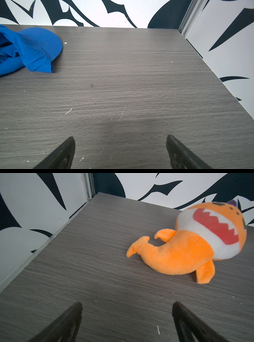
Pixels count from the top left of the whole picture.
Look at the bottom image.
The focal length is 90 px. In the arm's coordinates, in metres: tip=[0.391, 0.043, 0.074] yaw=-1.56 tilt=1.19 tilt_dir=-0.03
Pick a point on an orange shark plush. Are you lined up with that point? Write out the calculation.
Orange shark plush: pixel (185, 246)
Where the gripper would land if lowered vertically: (120, 320)
Gap right in the image ≈ 0.103 m
Gap up in the image ≈ 0.092 m
Image right, in the arm's axes = (cos(yaw), sin(yaw)) = (cos(-1.56), sin(-1.56)) = (0.011, -1.000)
Image up, in the arm's axes = (-sin(yaw), cos(yaw)) = (1.000, 0.011)
Move = gap right * image right + gap up * image up = 0.103 * (0.011, -1.000) + 0.092 * (1.000, 0.011) = (0.093, -0.102) m
Goal = tip + move = (0.391, 0.043) + (0.093, -0.102) = (0.484, -0.059) m
Distance to move = sqrt(0.093^2 + (-0.102)^2) = 0.138 m
Lined up (within 0.02 m)? 0.138 >= 0.02, so no
